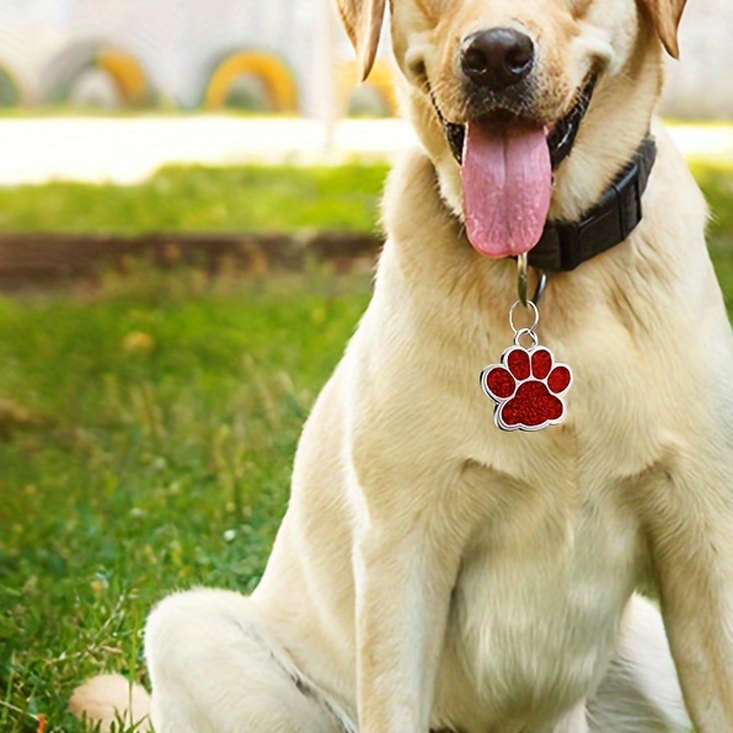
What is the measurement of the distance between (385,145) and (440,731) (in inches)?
431

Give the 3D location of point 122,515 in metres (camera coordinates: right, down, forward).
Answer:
(-0.58, 0.36, 4.05)

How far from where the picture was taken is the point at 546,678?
248cm

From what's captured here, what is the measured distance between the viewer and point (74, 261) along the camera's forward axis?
7.87 m

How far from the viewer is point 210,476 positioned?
14.1 ft

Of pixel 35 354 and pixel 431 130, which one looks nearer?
pixel 431 130

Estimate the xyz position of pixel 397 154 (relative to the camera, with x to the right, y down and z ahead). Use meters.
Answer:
(0.05, -0.34, 2.70)

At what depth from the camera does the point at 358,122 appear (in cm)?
1804

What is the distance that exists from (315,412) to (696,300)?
28.8 inches

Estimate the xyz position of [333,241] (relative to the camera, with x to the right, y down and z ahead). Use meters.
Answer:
(-0.15, -0.57, 7.74)

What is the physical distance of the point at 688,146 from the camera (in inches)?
522

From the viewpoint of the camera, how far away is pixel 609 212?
2419 millimetres

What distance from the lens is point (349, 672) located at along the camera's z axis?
2672mm

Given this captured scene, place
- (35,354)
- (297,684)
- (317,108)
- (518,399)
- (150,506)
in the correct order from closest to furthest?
(518,399), (297,684), (150,506), (35,354), (317,108)

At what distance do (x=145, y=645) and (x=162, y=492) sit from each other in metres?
1.30

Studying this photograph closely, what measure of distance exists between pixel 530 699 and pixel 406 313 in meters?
0.61

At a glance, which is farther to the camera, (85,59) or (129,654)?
(85,59)

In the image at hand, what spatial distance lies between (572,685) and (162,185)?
26.5 feet

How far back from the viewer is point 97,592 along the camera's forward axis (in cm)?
349

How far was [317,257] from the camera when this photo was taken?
747 centimetres

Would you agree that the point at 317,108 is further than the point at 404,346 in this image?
Yes

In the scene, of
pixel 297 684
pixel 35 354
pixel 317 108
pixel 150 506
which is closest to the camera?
pixel 297 684

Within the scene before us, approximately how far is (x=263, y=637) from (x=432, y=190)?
809 millimetres
